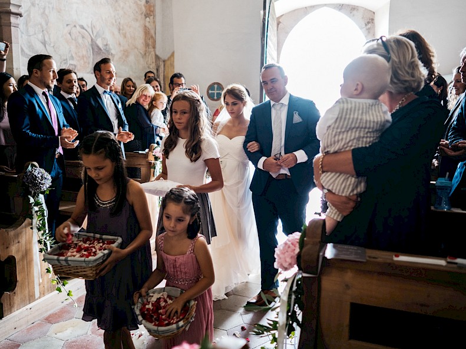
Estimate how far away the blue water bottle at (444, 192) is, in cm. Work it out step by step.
Edges: (444, 177), (443, 210)
Real size: about 22.2 cm
Apparent size = sqrt((444 - 443)^2 + (210 - 177)^2) = 33 px
Focal length: about 380 px
Depth = focal length * real size / apparent size = 380 * 22.2 / 33 = 255.6 cm
